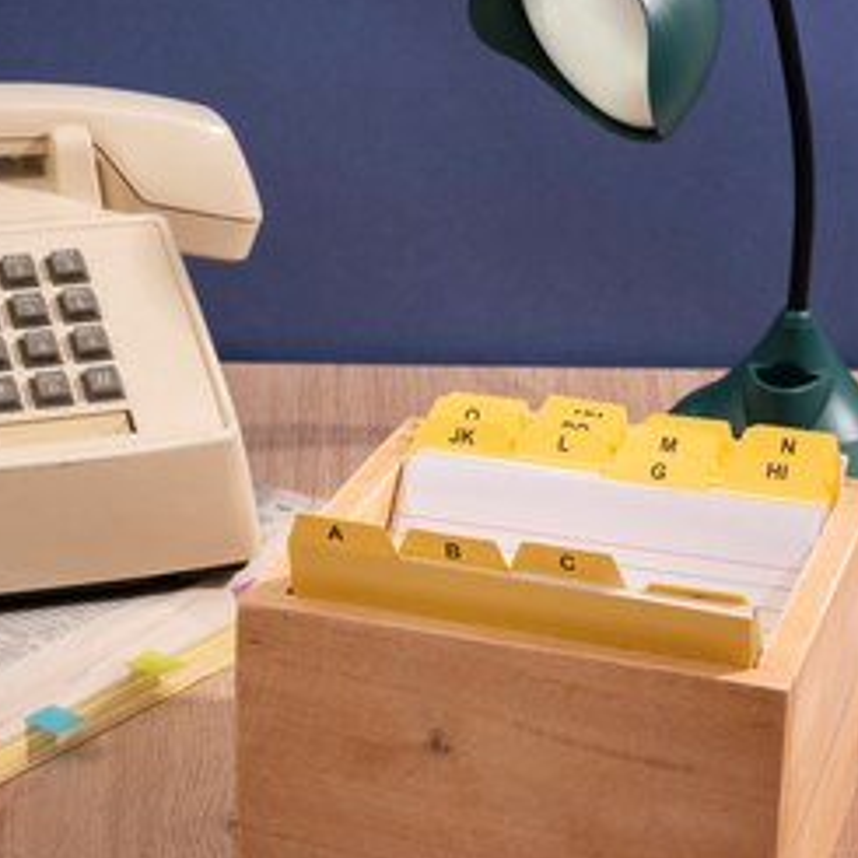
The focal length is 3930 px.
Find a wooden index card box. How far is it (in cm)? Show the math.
Pixel: (555, 782)
Edge pixels: (239, 782), (849, 789)
Span in pixels = sqrt((849 - 239)**2 + (789 - 782)**2) = 610 px
Real span ~ 16.6 cm
Depth = focal length * real span / span in pixels = 3930 * 16.6 / 610 = 106.9 cm
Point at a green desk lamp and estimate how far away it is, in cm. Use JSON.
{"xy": [642, 85], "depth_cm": 127.6}
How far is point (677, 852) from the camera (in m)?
1.055
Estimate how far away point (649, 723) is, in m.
1.046
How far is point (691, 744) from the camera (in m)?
1.044
